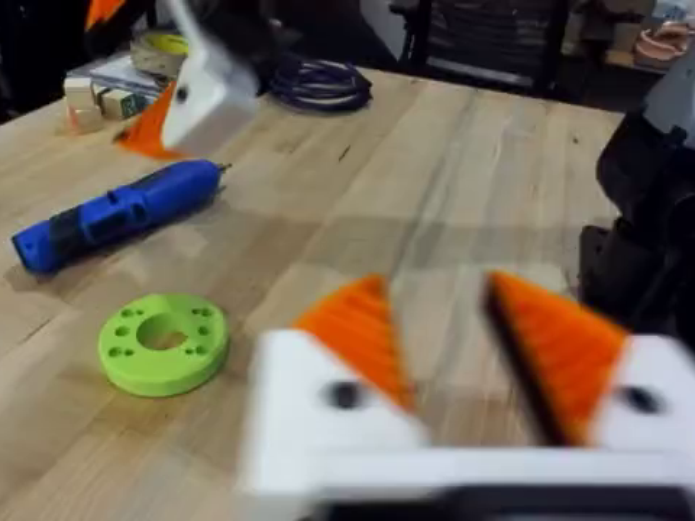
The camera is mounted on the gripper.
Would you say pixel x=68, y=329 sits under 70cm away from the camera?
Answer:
Yes
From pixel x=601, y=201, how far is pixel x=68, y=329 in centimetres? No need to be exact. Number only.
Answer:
56
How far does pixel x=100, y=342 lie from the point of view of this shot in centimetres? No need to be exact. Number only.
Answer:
35
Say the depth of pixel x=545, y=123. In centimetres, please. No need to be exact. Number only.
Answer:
79
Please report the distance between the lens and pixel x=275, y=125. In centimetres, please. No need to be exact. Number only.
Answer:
71
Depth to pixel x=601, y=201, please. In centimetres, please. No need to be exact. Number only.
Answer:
62
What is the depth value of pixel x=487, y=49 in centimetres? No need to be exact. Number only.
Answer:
176
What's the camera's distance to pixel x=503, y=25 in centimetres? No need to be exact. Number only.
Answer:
171
